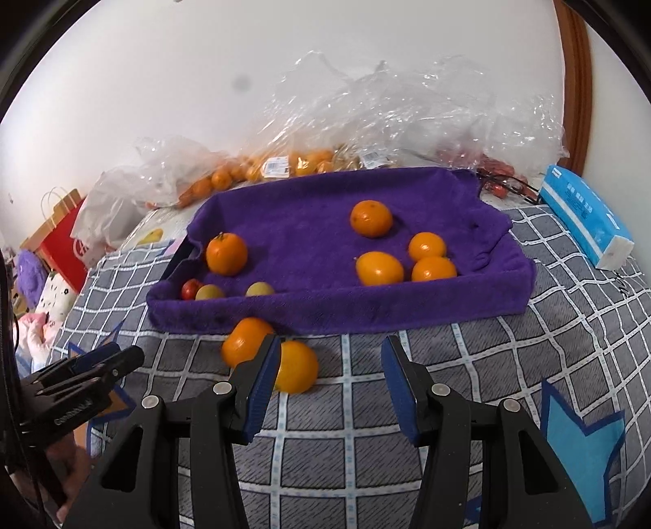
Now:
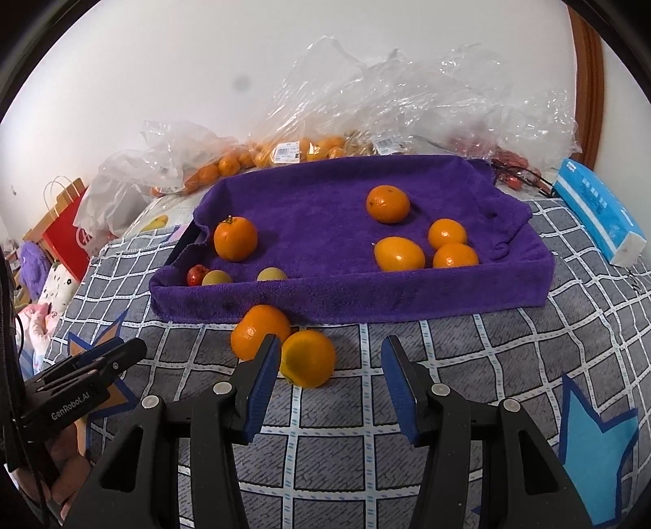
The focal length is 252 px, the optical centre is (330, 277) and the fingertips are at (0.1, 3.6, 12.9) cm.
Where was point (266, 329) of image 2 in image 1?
[254, 340]
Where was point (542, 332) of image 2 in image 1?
[521, 339]
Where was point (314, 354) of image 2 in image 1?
[299, 363]
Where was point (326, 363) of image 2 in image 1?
[309, 371]
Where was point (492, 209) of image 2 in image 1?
[473, 220]
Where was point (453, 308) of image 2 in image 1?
[431, 318]
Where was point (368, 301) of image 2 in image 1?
[350, 313]
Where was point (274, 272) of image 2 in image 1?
[262, 287]
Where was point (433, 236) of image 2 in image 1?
[413, 249]
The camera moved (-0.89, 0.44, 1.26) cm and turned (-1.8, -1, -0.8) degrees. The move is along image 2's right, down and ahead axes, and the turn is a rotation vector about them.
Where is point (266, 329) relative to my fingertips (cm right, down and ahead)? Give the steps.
In image 1: (254, 340)
Lens distortion: small
With the camera's turn undone = (254, 340) rotated by (1.8, 1, 0.8) degrees = (258, 330)
Disparity in x = 258 − 266 = -8 px, too small to triangulate
Estimated depth ≈ 14.3 cm
Right of the camera ≈ -3.8 cm
Down from the camera ≈ 3.1 cm
Offset = (right, down, depth) − fingertips = (-3.8, 3.1, 14.3) − (0.1, 3.6, 12.9) = (-3.9, -0.5, 1.4) cm
If I closed now, would that point be between the fingertips? maybe
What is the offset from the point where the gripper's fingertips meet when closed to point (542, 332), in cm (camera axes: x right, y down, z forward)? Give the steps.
In image 1: (521, 339)
Lens distortion: too large to triangulate
Estimated depth ≈ 13.4 cm
Right of the camera ≈ 15.8 cm
Down from the camera ≈ 4.1 cm
Offset = (right, down, depth) − fingertips = (15.8, 4.1, 13.4) − (0.1, 3.6, 12.9) = (15.7, 0.5, 0.5) cm
If I closed now, would that point be between the fingertips? no
